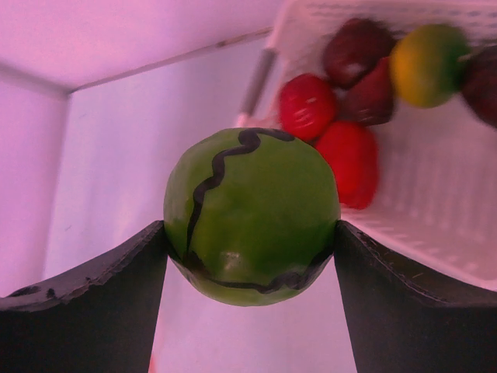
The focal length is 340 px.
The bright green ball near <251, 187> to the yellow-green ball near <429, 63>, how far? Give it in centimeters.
approximately 26.0 cm
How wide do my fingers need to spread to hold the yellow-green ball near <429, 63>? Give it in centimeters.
approximately 6.4 cm
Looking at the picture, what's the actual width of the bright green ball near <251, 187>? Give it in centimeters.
approximately 7.1 cm
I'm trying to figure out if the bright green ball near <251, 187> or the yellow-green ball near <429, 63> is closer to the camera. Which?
the bright green ball
